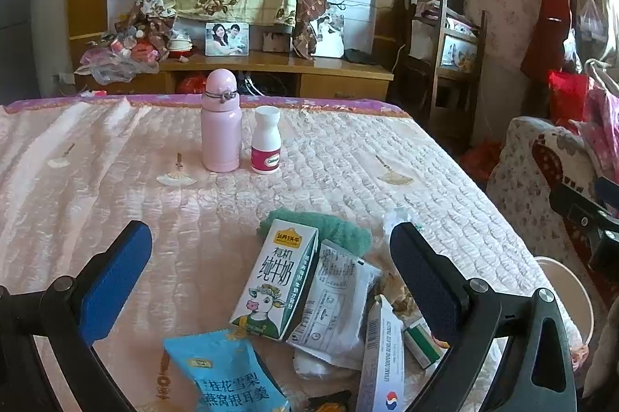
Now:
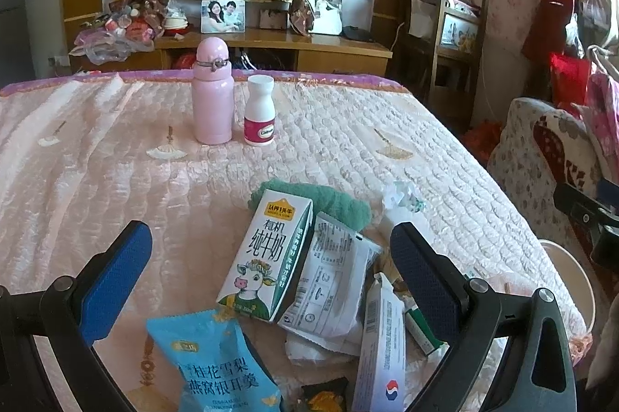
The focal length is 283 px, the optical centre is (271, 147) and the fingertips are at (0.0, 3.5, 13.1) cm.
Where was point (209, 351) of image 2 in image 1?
[223, 367]
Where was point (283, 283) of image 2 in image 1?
[291, 306]
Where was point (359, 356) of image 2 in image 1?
[361, 370]
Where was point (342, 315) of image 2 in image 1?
[345, 333]
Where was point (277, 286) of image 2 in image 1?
[286, 308]
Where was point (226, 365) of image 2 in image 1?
[239, 380]
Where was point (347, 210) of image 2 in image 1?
[350, 237]
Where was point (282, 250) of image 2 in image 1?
[290, 275]
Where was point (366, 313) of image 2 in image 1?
[368, 331]
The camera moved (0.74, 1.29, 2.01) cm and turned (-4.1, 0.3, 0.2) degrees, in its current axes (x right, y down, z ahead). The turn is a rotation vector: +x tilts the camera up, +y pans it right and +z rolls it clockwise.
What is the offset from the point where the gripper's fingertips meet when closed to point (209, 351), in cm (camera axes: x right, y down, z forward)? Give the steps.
Same point in image 1: (223, 367)
Lens distortion: too large to triangulate
Depth by eye ≈ 17.3 cm
Right of the camera ≈ -4.7 cm
Down from the camera ≈ 15.7 cm
From the fingertips = (right, down, depth) - fingertips = (-4.7, 15.7, 17.3) - (0.0, 3.5, 13.1) = (-4.7, 12.2, 4.2) cm
Between the fingers? no
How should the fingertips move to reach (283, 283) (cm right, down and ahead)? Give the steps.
Same point in image 1: (291, 306)
Lens distortion: too large to triangulate
Depth by eye ≈ 20.9 cm
Right of the camera ≈ 1.0 cm
Down from the camera ≈ 11.0 cm
From the fingertips = (right, down, depth) - fingertips = (1.0, 11.0, 20.9) - (0.0, 3.5, 13.1) = (1.0, 7.5, 7.8) cm
Between the fingers? no
